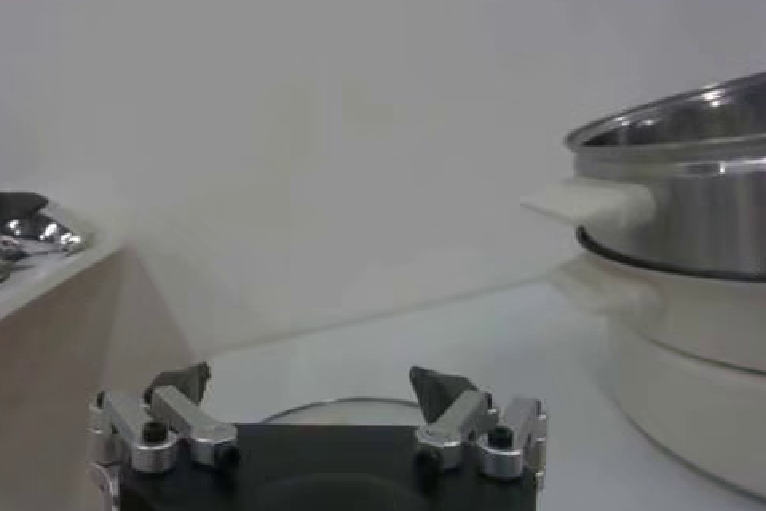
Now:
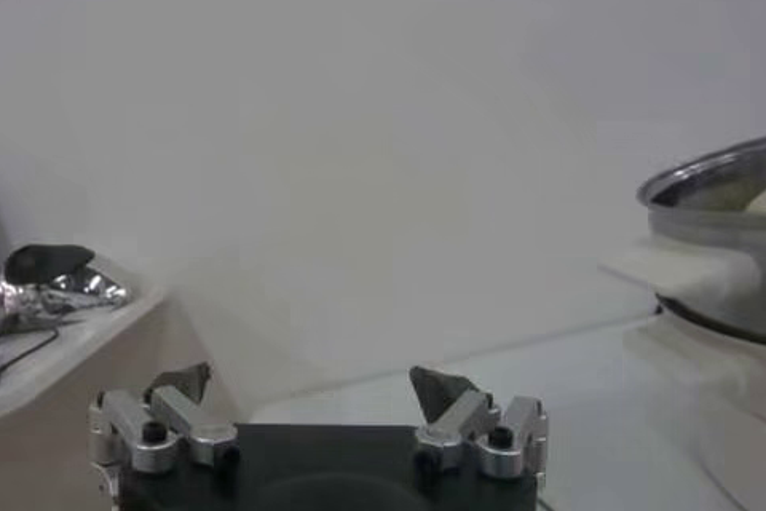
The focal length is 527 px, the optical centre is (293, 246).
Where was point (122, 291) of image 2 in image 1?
[76, 238]
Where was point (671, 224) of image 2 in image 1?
[591, 164]
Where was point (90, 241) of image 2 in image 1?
[45, 189]
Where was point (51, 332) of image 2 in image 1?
[2, 275]
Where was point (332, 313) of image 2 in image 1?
[287, 264]
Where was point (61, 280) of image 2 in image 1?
[13, 226]
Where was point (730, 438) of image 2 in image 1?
[631, 364]
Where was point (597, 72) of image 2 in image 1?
[548, 31]
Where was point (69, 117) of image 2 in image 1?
[22, 60]
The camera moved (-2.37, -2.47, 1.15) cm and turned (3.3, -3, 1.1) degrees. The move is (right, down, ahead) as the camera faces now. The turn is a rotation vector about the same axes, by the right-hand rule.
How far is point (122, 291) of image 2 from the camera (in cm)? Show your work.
Match in image 1: (76, 238)
Lens distortion: small
Corrected for the turn = (76, 238) rotated by (-3.3, 3, -1.1) degrees = (108, 272)
Parallax in y = 272 - 291 = -19 px
Pixels from centre = 272 - 246 = 26 px
Depth = (focal length * move down - pixels from centre * move ahead) / parallax = (527 * (-2.47) - 26 * 1.15) / (-19) = (-1301.69 - 29.9) / (-19) = -1331.59 / (-19) = 70.1 cm
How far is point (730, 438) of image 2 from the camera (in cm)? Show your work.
Match in image 1: (631, 364)
Lens distortion: small
Corrected for the turn = (631, 364) rotated by (-3.3, 3, -1.1) degrees = (679, 394)
Parallax in x = 679 - 730 = -51 px
Pixels from centre = 679 - 293 = 386 px
Depth = (focal length * move right - pixels from centre * move ahead) / parallax = (527 * (-2.37) - 386 * 1.15) / (-51) = (-1248.99 - 443.9) / (-51) = -1692.89 / (-51) = 33.2 cm
